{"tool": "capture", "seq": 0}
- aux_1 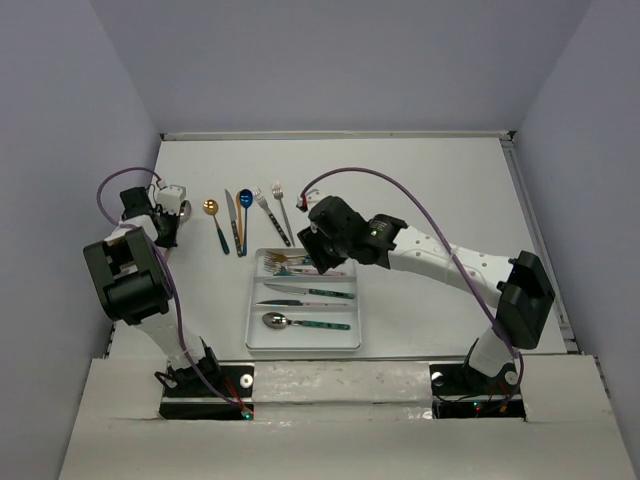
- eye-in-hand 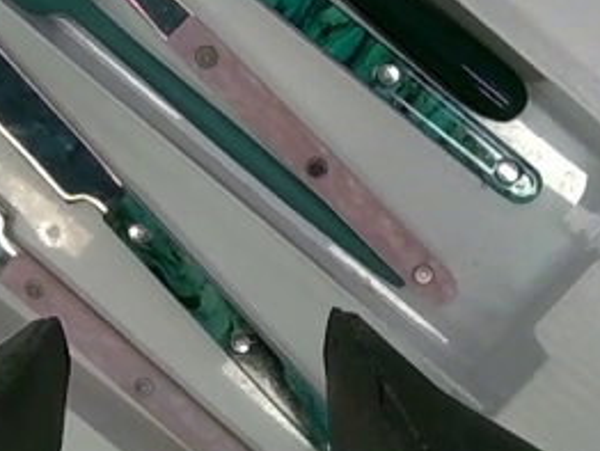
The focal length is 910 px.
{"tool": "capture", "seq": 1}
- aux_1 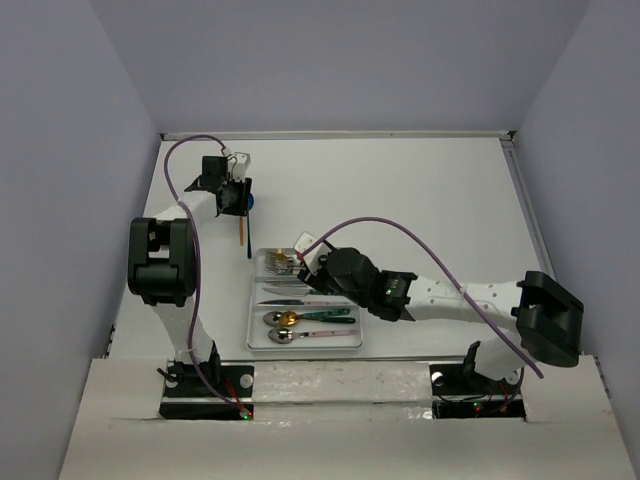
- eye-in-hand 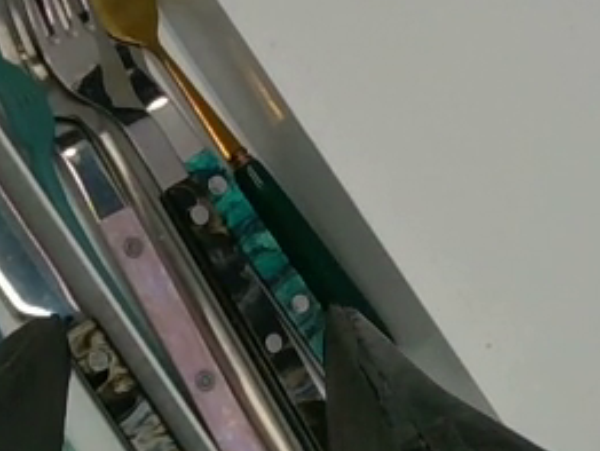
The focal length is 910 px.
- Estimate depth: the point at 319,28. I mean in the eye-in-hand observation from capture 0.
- 26.1 centimetres
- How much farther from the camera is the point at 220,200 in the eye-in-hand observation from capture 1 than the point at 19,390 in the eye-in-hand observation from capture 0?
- 17.6 centimetres
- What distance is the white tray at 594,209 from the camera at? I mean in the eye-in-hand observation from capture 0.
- 28.1 centimetres
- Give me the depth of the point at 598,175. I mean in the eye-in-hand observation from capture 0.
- 27.9 centimetres
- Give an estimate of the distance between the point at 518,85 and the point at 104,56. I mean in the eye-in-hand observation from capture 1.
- 16.3 centimetres
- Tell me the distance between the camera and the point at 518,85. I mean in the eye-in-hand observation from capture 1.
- 35.7 centimetres
